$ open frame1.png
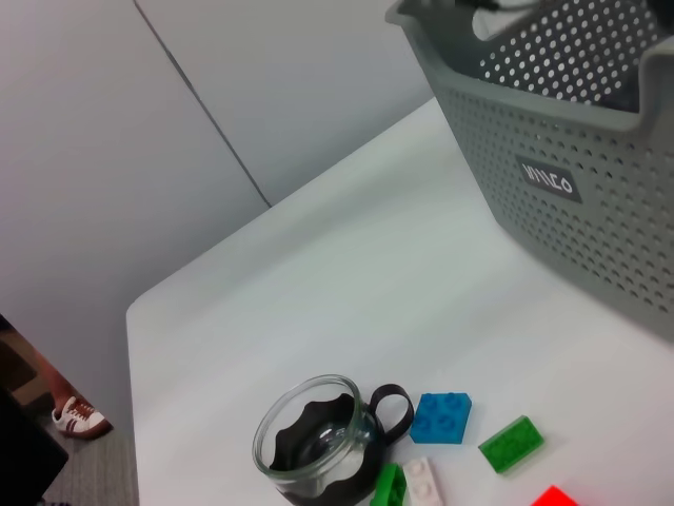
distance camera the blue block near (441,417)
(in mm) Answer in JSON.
{"result_mm": 386}

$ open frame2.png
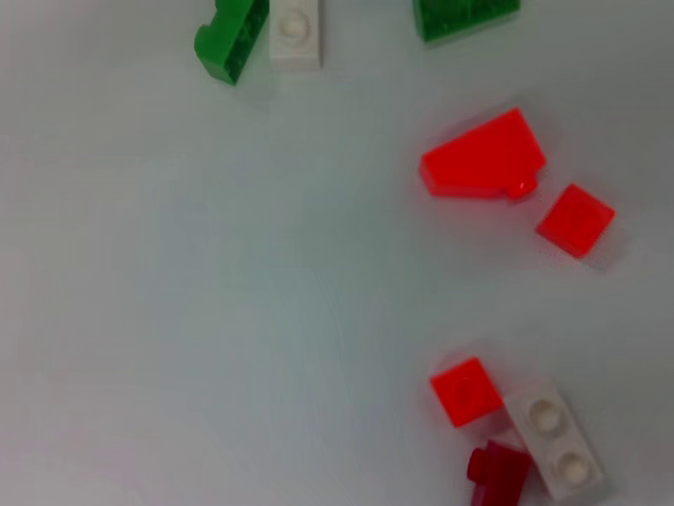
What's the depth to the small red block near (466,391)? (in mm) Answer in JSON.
{"result_mm": 187}

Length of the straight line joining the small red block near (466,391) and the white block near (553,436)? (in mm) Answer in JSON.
{"result_mm": 27}

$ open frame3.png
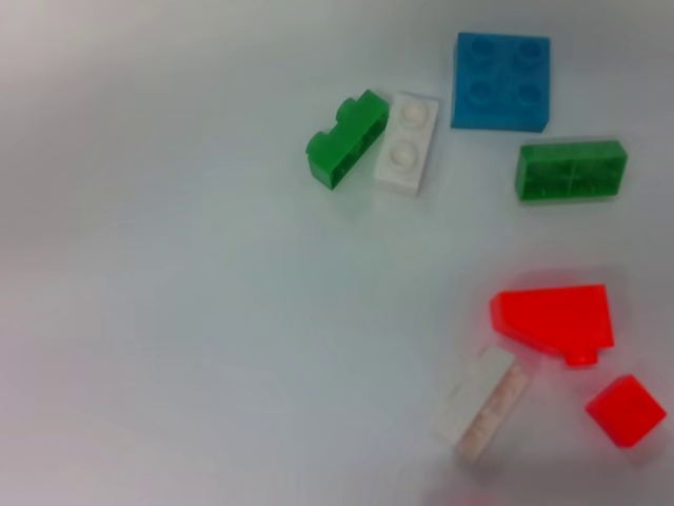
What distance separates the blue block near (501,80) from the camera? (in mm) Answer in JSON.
{"result_mm": 218}

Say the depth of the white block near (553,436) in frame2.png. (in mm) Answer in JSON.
{"result_mm": 183}

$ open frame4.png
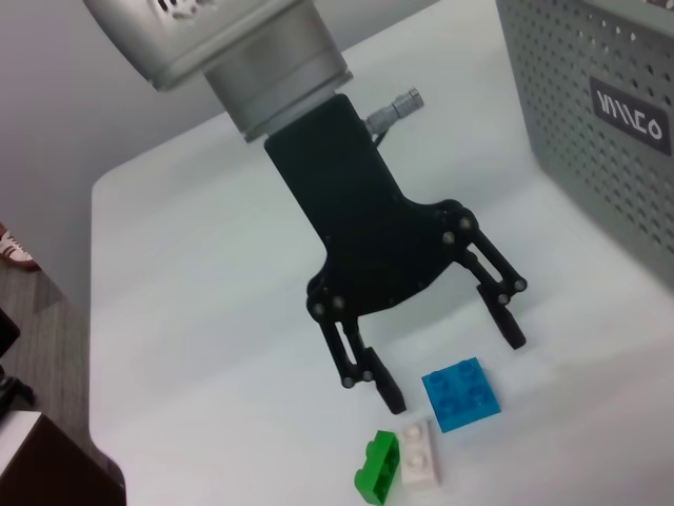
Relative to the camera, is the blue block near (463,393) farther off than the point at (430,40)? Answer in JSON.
{"result": false}

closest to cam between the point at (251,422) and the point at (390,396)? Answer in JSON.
{"result": "point at (390,396)"}

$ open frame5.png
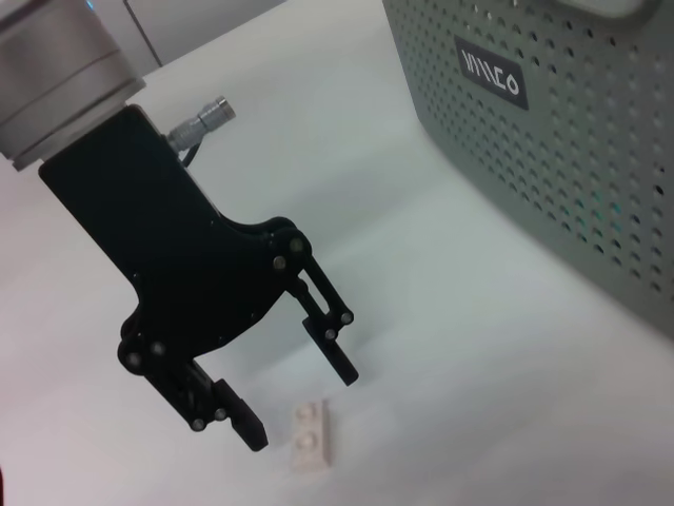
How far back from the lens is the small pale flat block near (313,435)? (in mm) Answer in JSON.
{"result_mm": 303}

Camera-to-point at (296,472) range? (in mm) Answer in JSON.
{"result_mm": 297}

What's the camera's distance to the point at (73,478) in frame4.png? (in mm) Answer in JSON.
{"result_mm": 814}

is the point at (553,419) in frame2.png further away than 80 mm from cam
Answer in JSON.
{"result": true}

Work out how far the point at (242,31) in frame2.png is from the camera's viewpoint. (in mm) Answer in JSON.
{"result_mm": 201}

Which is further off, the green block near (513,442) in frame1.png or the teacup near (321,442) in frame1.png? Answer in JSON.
{"result": "teacup"}

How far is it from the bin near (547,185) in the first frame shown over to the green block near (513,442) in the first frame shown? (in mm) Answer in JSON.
{"result_mm": 144}

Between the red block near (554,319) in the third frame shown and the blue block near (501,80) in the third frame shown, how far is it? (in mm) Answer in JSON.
{"result_mm": 83}

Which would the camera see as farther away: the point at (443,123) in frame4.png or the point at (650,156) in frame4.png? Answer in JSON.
{"result": "point at (443,123) in frame4.png"}

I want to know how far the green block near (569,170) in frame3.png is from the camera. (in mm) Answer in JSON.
{"result_mm": 206}

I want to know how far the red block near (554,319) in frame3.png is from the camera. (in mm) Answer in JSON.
{"result_mm": 194}

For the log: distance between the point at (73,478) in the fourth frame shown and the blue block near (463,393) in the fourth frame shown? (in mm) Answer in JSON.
{"result_mm": 668}

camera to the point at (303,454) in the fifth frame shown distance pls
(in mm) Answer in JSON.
{"result_mm": 301}

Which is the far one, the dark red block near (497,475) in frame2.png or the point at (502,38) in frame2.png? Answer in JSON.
{"result": "point at (502,38) in frame2.png"}

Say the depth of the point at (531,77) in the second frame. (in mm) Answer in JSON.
{"result_mm": 205}

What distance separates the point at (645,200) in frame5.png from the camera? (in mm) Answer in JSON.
{"result_mm": 234}

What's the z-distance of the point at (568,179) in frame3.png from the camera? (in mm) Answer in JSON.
{"result_mm": 208}

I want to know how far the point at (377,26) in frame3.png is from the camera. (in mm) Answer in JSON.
{"result_mm": 236}

